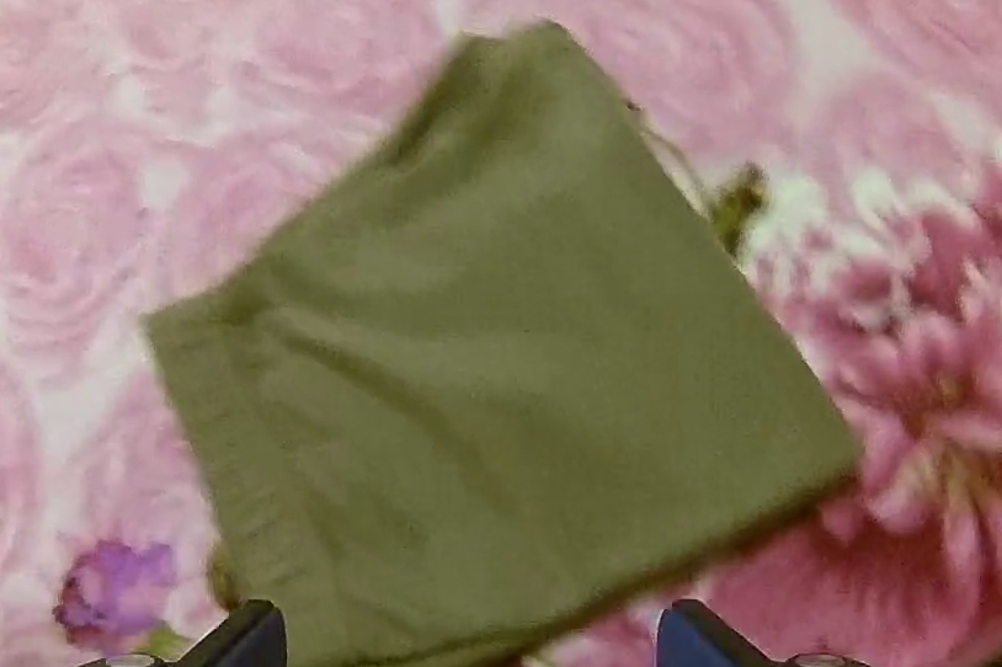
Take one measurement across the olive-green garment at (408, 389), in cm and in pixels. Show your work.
Physical size ≈ 19.4 cm
Edge pixels: (209, 492), (713, 234)
Size in the image = √((713 − 209)² + (492 − 234)²) = 566 px
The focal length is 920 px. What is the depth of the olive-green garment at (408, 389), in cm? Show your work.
Distance from the camera = focal length × physical size ÷ size in the image = 920 × 19.4 ÷ 566 = 31.5 cm
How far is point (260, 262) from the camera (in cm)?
34.8
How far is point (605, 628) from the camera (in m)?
0.307
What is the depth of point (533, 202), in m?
0.324
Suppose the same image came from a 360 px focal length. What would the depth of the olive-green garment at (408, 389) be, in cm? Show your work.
Distance from the camera = focal length × physical size ÷ size in the image = 360 × 19.4 ÷ 566 = 12.3 cm
